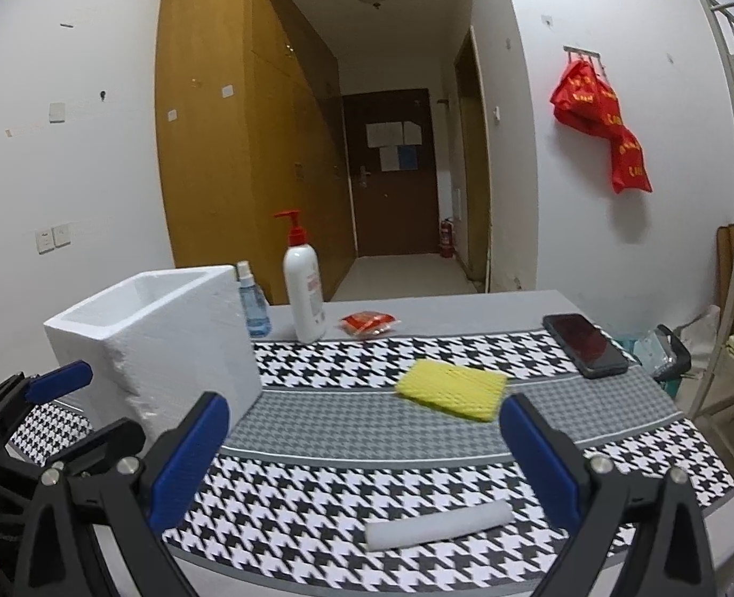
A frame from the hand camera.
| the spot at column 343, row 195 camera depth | 3.47 metres |
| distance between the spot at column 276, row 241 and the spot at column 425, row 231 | 2.53 metres |
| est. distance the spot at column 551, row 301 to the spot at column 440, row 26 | 3.29 metres |
